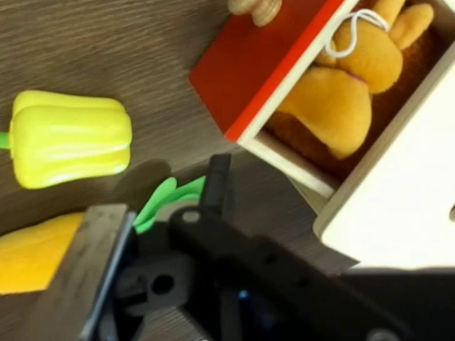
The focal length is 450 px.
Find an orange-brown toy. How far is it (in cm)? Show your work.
Pixel: (340, 103)
Opposite edges: (313, 134), (411, 5)
Apparent size = √((411 - 313)² + (134 - 5)²) = 162 px
Physical size ≈ 8.2 cm
Depth = focal length × physical size / apparent size = 450 × 8.2 / 162 = 22.8 cm
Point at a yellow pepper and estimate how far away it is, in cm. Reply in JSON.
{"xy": [72, 139], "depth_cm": 23.0}
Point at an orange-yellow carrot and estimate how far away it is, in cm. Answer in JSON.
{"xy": [4, 261], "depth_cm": 26.1}
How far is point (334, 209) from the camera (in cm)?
22.9
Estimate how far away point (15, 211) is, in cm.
28.2
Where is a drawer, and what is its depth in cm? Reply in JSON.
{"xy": [288, 20], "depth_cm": 21.8}
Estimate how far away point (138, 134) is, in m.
0.291
